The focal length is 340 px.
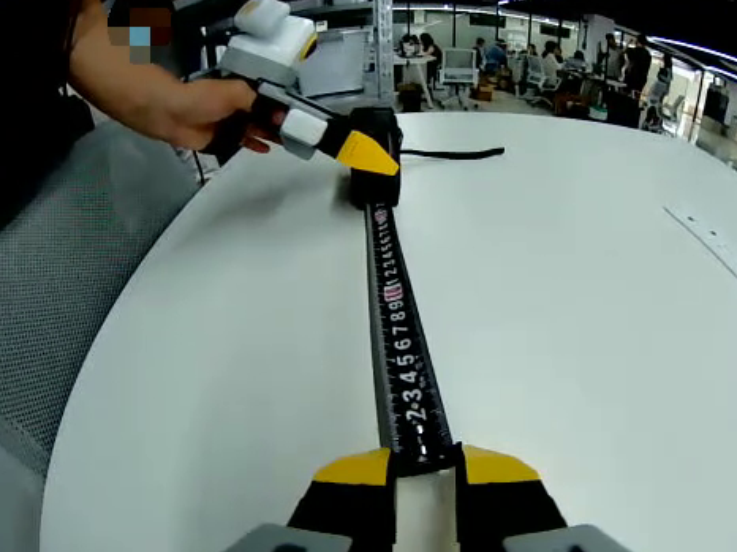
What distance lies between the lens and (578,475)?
4.03 inches

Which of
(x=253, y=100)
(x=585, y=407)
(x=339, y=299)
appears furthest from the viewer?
(x=253, y=100)

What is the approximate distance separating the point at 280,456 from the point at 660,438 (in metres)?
0.182

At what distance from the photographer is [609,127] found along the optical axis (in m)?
0.573

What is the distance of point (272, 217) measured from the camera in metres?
0.313

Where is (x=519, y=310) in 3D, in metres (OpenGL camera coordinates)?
(0.089, -0.020, -0.182)

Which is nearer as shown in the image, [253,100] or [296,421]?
[296,421]

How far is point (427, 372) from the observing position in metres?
0.144

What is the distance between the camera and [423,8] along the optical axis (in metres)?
4.521

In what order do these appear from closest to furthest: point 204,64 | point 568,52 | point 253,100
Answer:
1. point 253,100
2. point 204,64
3. point 568,52

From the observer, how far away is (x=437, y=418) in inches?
4.79

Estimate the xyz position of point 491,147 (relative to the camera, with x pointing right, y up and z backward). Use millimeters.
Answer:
(162, 180, -416)

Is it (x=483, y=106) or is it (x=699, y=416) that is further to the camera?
(x=483, y=106)

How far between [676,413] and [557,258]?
0.460ft

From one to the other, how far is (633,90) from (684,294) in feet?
17.705

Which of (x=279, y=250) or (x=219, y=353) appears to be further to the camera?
(x=279, y=250)

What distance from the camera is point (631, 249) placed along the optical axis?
21.5cm

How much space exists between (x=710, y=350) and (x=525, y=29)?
665.9 centimetres

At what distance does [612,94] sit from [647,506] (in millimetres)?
5191

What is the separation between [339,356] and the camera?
17.4 cm

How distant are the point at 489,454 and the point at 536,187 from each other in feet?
0.988

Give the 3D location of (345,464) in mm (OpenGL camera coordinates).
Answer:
(-9, -56, -89)

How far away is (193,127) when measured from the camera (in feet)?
0.797
